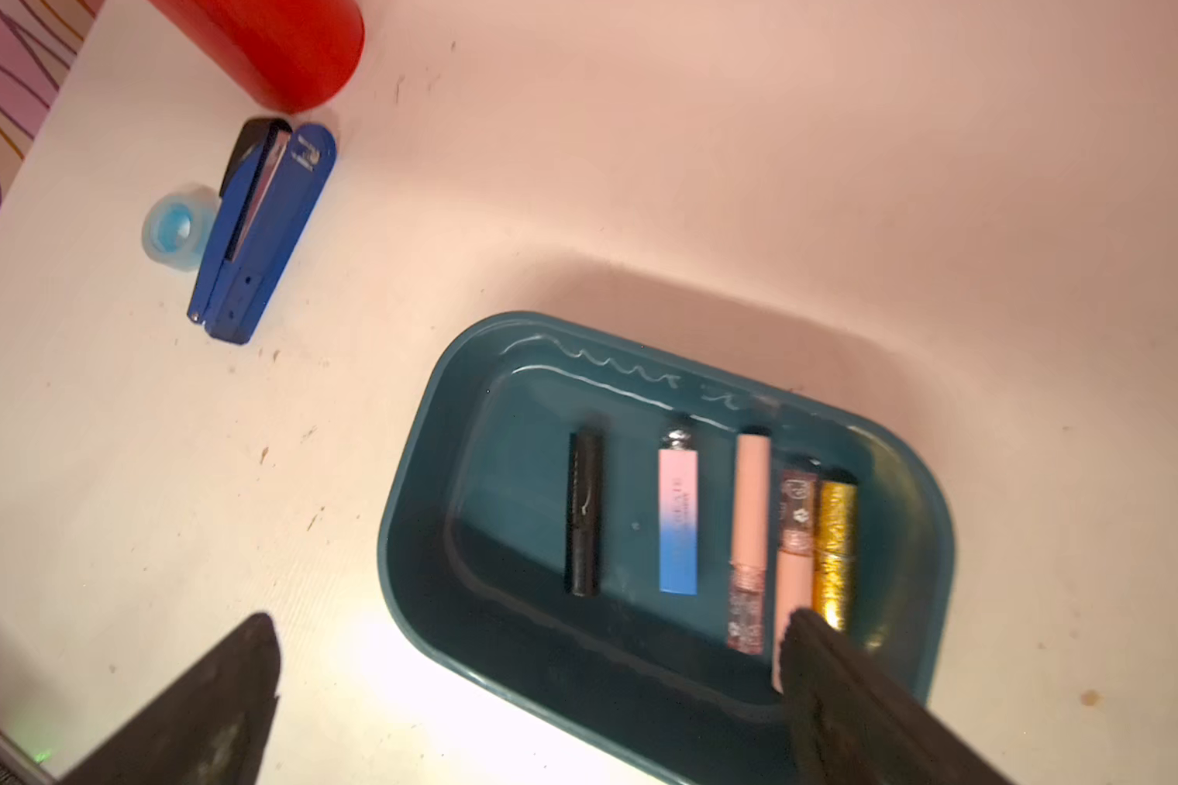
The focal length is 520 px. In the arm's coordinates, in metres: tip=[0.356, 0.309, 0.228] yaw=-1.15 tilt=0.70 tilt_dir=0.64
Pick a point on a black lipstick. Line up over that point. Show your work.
Black lipstick: pixel (585, 514)
Going straight down, the gripper lands at: (612, 521)
Gap right in the picture ~ -0.015 m
Gap up in the picture ~ 0.004 m
Picture right, in the arm's axes = (cos(yaw), sin(yaw)) = (cos(-1.15), sin(-1.15)) = (0.408, -0.913)
Picture up, in the arm's axes = (-sin(yaw), cos(yaw)) = (0.913, 0.408)
Move = gap right * picture right + gap up * picture up = -0.015 * (0.408, -0.913) + 0.004 * (0.913, 0.408) = (-0.002, 0.015) m
Goal = tip + move = (0.356, 0.309) + (-0.002, 0.015) = (0.354, 0.324) m
Distance to move = sqrt((-0.002)**2 + 0.015**2) = 0.015 m
Lined up before the move (within 0.02 m)? 0.015 < 0.02, so yes
